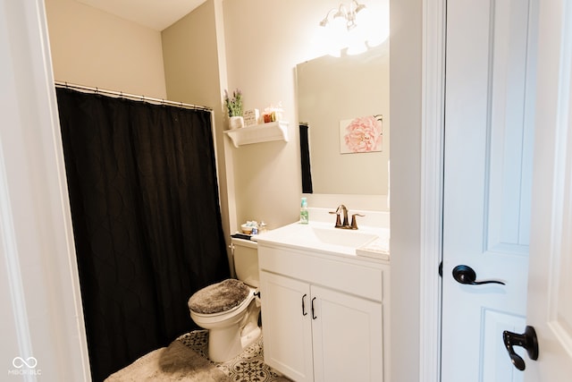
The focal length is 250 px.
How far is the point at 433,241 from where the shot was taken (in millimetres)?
853

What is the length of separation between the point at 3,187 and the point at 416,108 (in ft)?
3.28

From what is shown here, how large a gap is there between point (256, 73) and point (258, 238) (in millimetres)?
1304

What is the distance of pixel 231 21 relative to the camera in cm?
208

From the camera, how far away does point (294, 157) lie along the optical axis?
185 centimetres

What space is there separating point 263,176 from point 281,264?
2.86 feet

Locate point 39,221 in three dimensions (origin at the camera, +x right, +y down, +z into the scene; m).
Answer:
(-0.34, 0.04, 0.35)

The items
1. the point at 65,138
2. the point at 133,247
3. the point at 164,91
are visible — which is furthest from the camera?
the point at 164,91

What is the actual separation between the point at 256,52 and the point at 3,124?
1922mm

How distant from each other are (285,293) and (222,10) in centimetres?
228

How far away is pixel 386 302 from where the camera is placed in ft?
3.46

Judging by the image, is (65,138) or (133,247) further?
(133,247)

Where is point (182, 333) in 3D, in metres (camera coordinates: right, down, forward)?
(-0.83, 1.14, 2.02)

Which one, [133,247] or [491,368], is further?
[133,247]

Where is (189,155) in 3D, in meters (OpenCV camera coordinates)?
(-0.80, -0.29, 2.07)

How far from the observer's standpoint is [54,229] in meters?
0.36

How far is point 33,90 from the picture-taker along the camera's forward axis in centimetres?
34

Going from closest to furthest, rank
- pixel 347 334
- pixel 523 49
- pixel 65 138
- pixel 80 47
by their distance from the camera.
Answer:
1. pixel 523 49
2. pixel 347 334
3. pixel 65 138
4. pixel 80 47

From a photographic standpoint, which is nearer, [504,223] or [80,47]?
[504,223]

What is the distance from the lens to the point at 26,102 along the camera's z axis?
0.34 m

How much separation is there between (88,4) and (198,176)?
1.66 meters

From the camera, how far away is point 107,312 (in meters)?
1.63

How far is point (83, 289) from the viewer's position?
5.06 feet
